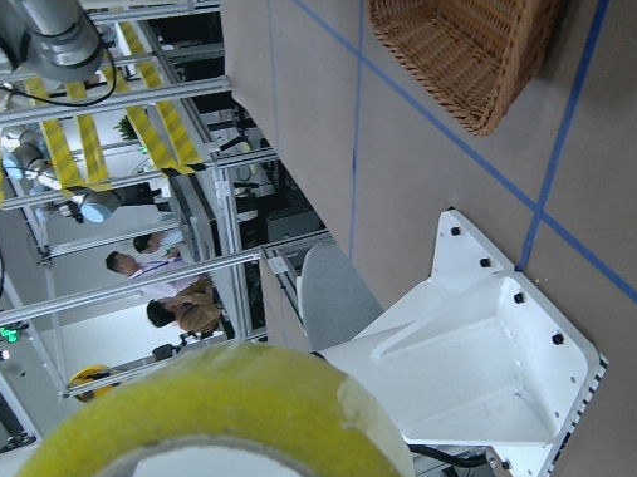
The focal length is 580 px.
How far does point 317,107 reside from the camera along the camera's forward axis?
41.50 inches

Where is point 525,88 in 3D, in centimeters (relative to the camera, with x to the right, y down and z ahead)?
(19.0, -13.7, 52.6)

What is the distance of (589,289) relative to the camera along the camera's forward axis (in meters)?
0.51

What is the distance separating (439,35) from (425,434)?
401mm

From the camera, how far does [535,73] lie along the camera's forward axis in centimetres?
49.8

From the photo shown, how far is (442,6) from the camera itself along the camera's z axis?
1.979 feet

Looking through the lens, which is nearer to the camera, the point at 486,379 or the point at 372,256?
the point at 486,379

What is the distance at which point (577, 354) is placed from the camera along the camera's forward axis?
525mm

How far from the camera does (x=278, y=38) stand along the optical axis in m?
1.16

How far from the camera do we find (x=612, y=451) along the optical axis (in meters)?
0.53

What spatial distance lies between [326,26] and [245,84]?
0.61 m

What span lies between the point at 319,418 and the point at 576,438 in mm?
554

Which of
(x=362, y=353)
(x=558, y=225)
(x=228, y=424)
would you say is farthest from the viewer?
(x=362, y=353)

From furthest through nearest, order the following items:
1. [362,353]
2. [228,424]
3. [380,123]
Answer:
1. [380,123]
2. [362,353]
3. [228,424]

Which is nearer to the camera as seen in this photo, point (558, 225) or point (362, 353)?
point (558, 225)

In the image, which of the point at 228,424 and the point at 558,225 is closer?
the point at 228,424

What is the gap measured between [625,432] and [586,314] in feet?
0.37

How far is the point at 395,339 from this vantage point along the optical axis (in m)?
0.59

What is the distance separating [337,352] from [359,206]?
417mm

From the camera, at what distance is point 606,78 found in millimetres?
440

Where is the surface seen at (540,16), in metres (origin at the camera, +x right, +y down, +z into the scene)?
(0.166, -0.166, 0.430)

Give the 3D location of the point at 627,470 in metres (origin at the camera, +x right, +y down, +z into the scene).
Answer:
(0.286, 0.215, 0.516)

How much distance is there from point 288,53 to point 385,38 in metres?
0.55
